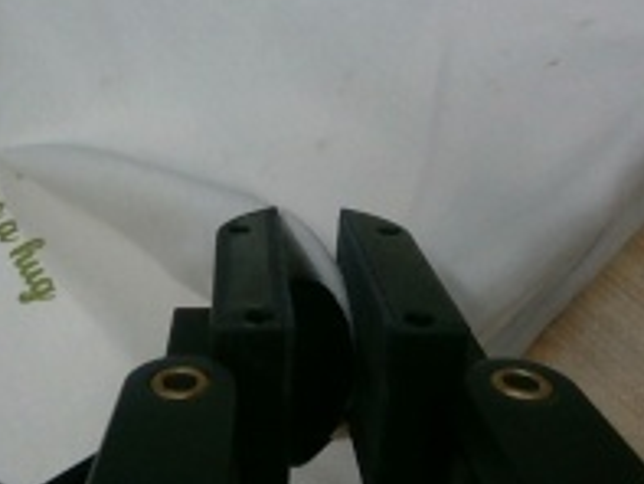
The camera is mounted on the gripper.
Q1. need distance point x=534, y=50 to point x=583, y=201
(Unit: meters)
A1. Straight line: 0.030 m.

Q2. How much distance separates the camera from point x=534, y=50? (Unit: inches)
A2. Roughly 4.6 in from the viewpoint.

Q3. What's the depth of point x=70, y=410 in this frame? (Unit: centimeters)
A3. The depth is 14.4 cm.

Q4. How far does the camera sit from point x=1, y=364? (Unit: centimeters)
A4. It's about 15.1 cm away.

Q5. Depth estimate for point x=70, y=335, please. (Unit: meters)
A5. I'd say 0.153 m.

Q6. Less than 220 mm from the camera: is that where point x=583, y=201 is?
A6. Yes.

